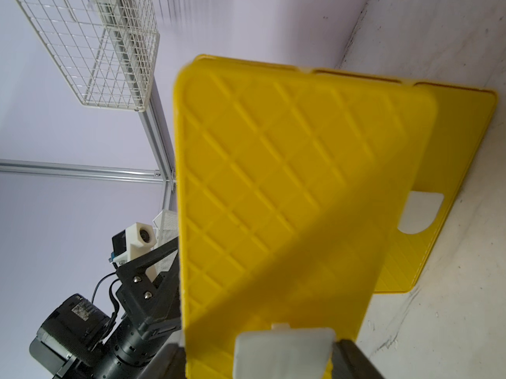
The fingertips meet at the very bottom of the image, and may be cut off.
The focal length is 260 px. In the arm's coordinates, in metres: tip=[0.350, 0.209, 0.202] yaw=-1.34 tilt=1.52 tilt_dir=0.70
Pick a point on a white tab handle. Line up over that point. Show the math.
White tab handle: pixel (285, 365)
Where the gripper would land: (257, 355)
Offset right in the picture ≈ 0.003 m
Offset up in the picture ≈ -0.003 m
Picture right, in the arm's axes = (cos(yaw), sin(yaw)) = (cos(-1.34), sin(-1.34)) = (0.229, -0.973)
Picture up, in the arm's axes = (-sin(yaw), cos(yaw)) = (0.973, 0.229)
Move = offset right · picture right + offset up · picture up = 0.003 · (0.229, -0.973) + (-0.003) · (0.973, 0.229) = (-0.002, -0.004) m
Goal = tip + move = (0.350, 0.209) + (-0.002, -0.004) = (0.348, 0.205) m
Length of the move = √((-0.002)² + (-0.004)²) = 0.004 m
Lined up already (within 0.02 m)? 0.004 < 0.02, so yes
